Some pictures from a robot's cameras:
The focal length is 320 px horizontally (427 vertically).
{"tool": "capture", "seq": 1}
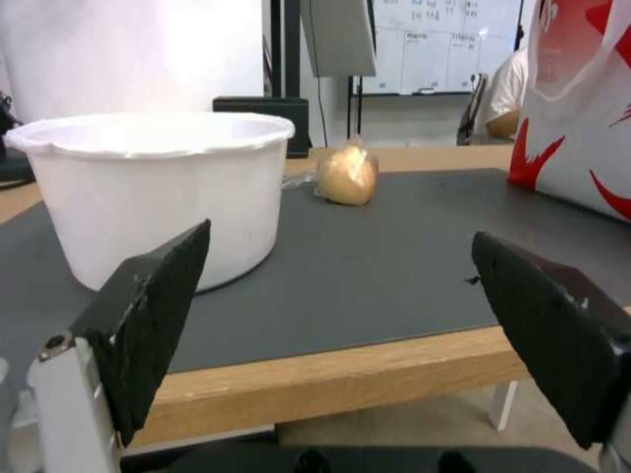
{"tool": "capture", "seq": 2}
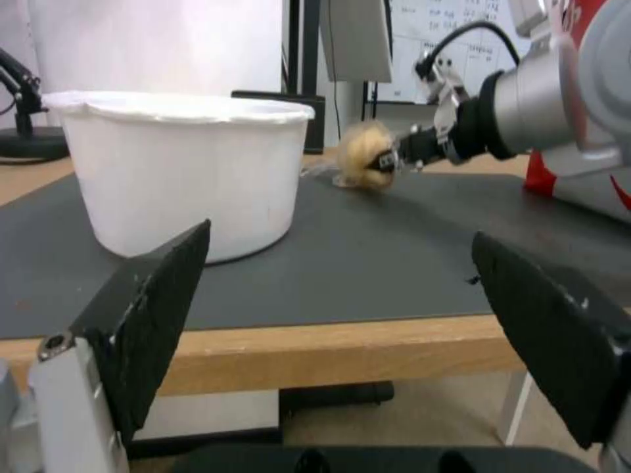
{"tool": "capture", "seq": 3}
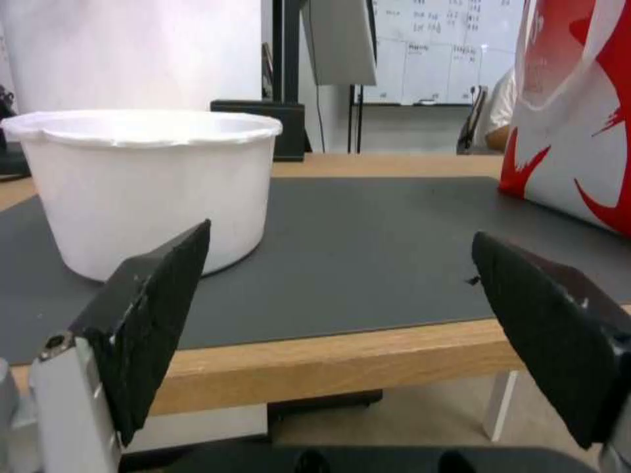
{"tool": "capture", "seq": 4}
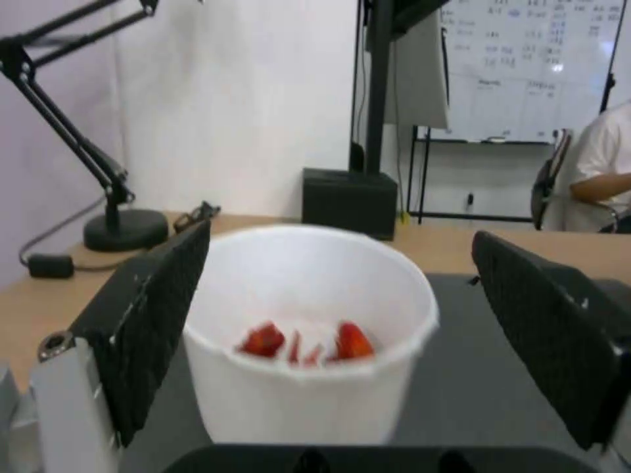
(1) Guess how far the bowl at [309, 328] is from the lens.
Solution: 372 millimeters.
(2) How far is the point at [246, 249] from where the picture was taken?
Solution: 359 millimeters.
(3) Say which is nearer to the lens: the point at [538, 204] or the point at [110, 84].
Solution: The point at [110, 84].
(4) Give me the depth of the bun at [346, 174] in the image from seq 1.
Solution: 417 millimeters.
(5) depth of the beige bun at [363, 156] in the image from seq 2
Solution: 435 millimeters.
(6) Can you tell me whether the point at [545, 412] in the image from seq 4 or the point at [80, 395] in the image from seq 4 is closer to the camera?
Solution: The point at [80, 395] in the image from seq 4.
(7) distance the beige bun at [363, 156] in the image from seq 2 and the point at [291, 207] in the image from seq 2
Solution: 163 millimeters.
